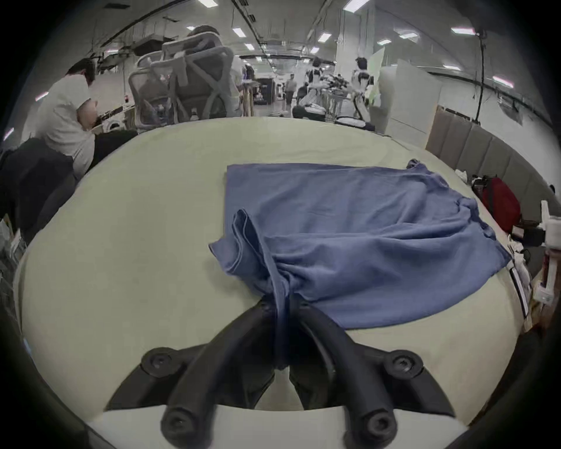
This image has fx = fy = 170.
### whether the surface at (313,117) is farther from the viewer than the surface at (357,252)
Yes

### Tell me the distance between the surface at (357,252) and the surface at (263,187).
5.8 inches

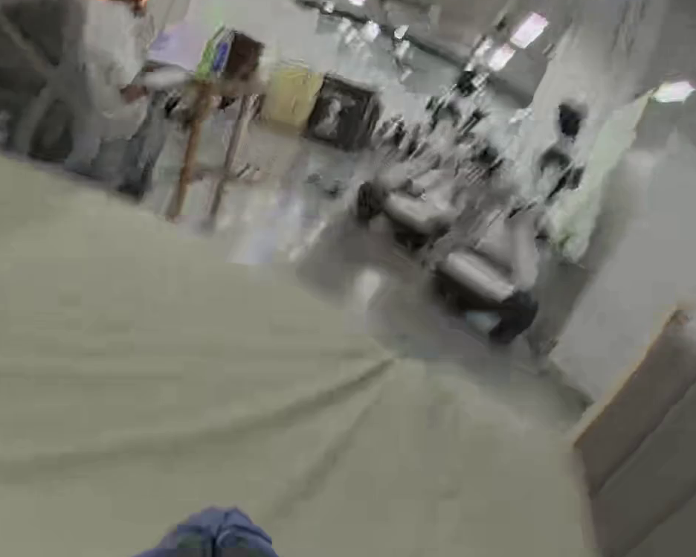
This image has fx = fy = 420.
### whether the surface at (583,378) is farther from the viewer than the surface at (138,404)
Yes

### Tell me the distance between the surface at (356,416) and the surface at (585,319).
99.3 inches

